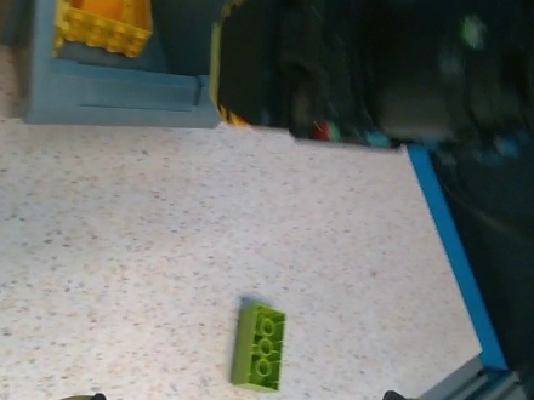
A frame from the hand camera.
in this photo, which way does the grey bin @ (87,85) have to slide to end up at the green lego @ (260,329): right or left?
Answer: Right
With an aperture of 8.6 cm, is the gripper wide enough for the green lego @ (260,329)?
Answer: Yep
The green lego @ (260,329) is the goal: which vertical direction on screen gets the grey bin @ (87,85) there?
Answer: Down
